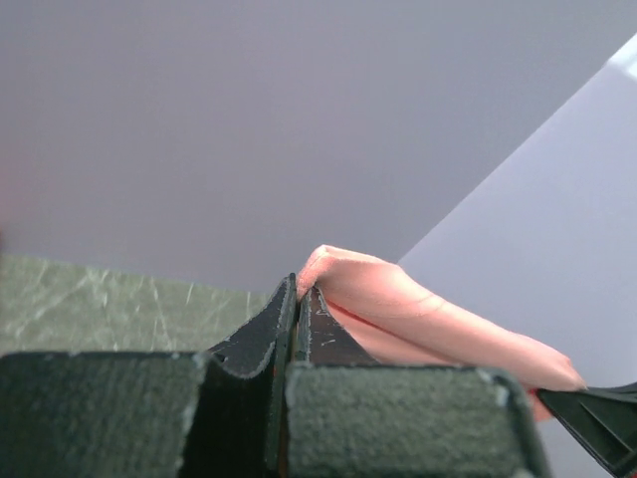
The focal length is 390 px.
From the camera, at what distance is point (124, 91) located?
1.783 feet

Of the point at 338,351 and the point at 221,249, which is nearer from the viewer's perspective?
the point at 338,351

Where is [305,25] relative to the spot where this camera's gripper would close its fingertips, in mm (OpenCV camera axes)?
(-11, -328, 406)

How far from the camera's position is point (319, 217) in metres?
0.864

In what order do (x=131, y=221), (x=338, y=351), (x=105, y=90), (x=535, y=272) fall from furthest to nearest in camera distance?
(x=535, y=272) → (x=131, y=221) → (x=105, y=90) → (x=338, y=351)

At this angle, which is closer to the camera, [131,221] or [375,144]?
[131,221]

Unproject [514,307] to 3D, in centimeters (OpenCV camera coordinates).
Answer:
(42.8, 14.3, 84.1)

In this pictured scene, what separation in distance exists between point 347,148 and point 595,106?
533 millimetres

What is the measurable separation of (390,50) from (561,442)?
0.772 metres

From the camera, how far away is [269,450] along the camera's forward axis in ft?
0.224

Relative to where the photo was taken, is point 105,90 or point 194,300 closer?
point 105,90

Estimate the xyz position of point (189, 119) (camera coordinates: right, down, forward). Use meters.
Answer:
(-0.199, -0.190, 0.605)

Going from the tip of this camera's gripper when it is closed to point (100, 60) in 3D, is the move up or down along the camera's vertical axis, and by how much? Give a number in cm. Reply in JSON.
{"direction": "up", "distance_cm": 25.6}

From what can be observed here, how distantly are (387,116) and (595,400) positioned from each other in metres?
0.544

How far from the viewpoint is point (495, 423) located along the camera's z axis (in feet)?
0.100

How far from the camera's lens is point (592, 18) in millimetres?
707

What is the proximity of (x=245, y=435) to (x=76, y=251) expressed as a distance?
0.794m

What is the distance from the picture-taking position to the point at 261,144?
679 mm

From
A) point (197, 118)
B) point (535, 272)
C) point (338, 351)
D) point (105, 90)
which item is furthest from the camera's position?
point (535, 272)

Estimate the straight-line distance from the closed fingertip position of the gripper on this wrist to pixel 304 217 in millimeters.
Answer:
702

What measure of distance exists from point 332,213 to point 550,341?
0.515m

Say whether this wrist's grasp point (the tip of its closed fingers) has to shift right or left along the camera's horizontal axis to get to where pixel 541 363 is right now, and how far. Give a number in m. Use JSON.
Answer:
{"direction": "right", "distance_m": 0.182}

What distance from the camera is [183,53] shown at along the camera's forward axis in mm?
532

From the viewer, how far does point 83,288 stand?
71.1 cm

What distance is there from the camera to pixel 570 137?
824mm

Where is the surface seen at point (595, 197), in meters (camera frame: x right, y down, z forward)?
(0.554, -0.087, 0.766)

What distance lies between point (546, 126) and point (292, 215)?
0.605 metres
